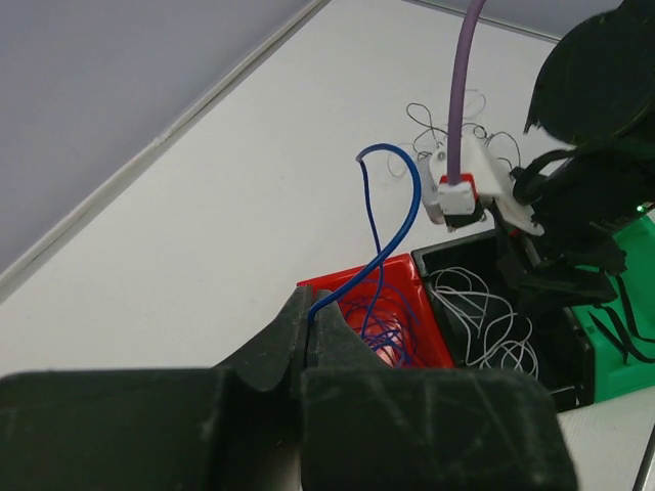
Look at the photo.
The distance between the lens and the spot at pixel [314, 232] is 525 millimeters.
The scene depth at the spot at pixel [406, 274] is 404 millimeters.
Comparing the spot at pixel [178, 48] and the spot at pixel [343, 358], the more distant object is the spot at pixel [178, 48].
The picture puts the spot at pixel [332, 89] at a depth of 653 millimeters.
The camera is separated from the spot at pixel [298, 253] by 512 millimeters.
